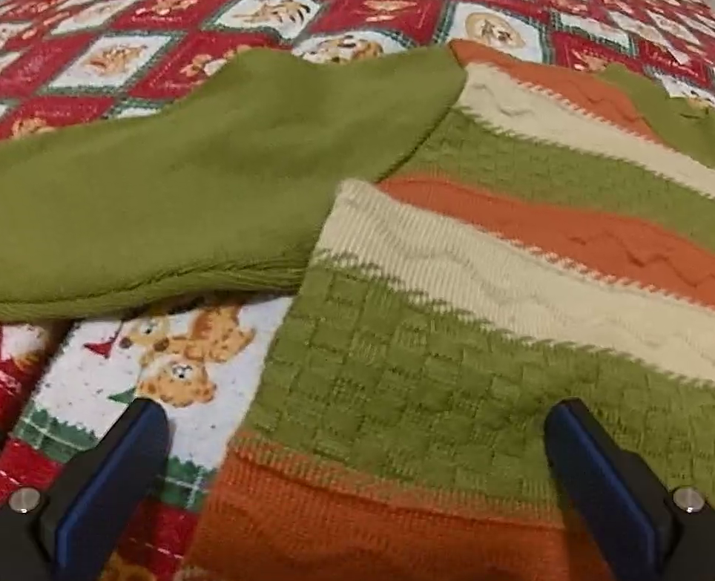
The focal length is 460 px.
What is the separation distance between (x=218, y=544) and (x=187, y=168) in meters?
0.146

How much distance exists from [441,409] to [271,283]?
6.1 cm

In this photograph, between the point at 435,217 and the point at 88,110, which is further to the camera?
the point at 88,110

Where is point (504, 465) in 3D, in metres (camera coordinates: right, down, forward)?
(0.035, 0.042, 0.099)

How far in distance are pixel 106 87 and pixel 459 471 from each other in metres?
0.290

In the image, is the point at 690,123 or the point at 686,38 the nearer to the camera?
the point at 690,123

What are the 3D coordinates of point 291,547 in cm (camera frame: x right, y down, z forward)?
(-1.4, 5.6, 8.7)

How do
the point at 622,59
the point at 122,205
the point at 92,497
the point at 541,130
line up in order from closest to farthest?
the point at 92,497, the point at 122,205, the point at 541,130, the point at 622,59

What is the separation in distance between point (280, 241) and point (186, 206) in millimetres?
48

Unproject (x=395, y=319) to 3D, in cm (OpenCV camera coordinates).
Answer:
(0.9, 0.7, 11.3)

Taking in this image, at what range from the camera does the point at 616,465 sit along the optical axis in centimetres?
7.8

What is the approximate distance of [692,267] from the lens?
5.94 inches

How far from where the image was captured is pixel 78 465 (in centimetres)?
7.5

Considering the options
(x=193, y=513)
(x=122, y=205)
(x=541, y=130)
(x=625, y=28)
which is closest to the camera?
(x=193, y=513)

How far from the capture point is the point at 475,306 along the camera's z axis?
0.120 meters

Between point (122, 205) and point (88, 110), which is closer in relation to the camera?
point (122, 205)

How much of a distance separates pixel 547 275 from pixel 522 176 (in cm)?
6.1

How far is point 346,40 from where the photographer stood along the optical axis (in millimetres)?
257

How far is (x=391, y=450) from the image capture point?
0.099 meters

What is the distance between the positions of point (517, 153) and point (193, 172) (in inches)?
5.54

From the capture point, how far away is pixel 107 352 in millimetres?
129

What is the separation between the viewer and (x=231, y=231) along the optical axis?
0.144 metres

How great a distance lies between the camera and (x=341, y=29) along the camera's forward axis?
283mm
